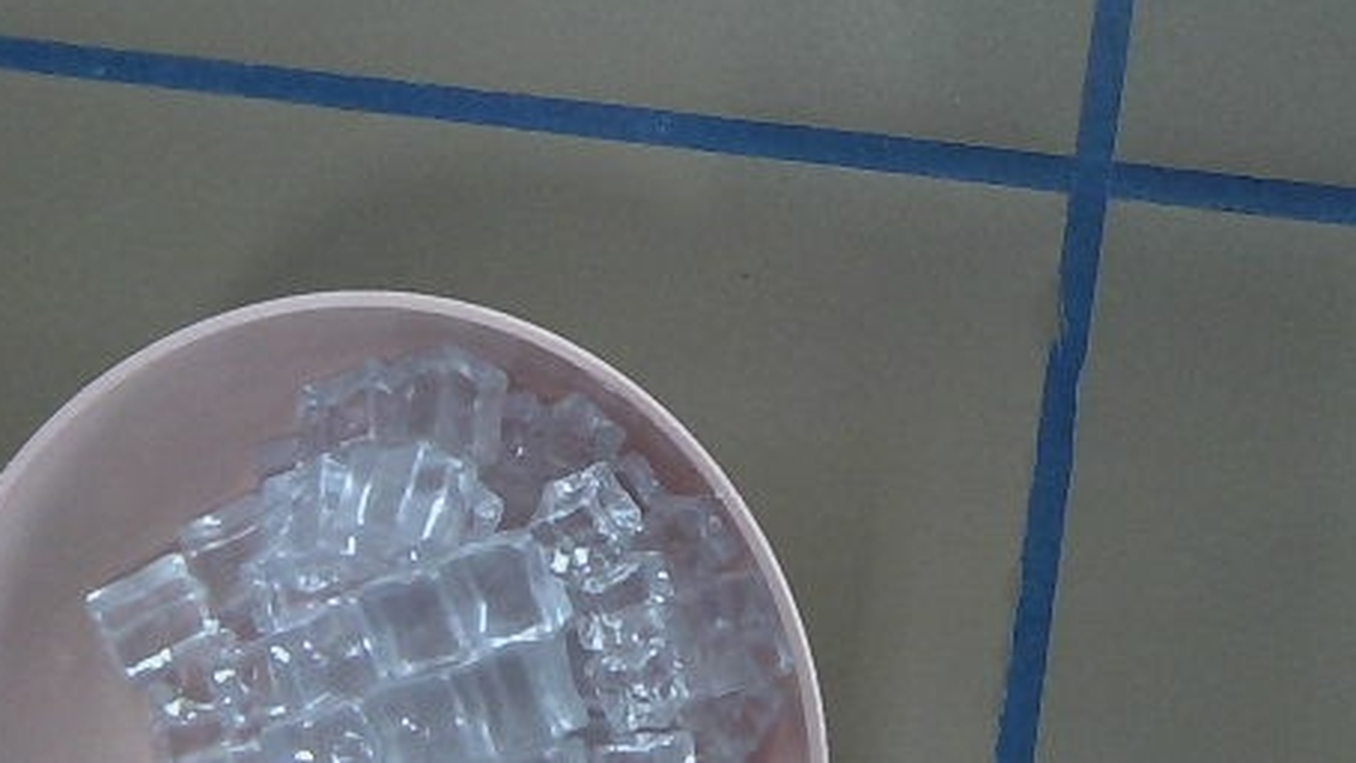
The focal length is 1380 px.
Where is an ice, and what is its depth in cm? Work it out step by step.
Position in the image: (147, 612)
Endpoints: (130, 572), (170, 648)
Span in the image = √((170 − 130)² + (648 − 572)²) = 86 px
True span ≈ 2.2 cm
Depth = focal length × true span ÷ span in the image = 1380 × 2.2 ÷ 86 = 35.3 cm
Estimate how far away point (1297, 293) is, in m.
0.363
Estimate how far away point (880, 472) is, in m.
0.373
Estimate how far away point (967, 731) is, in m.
0.366
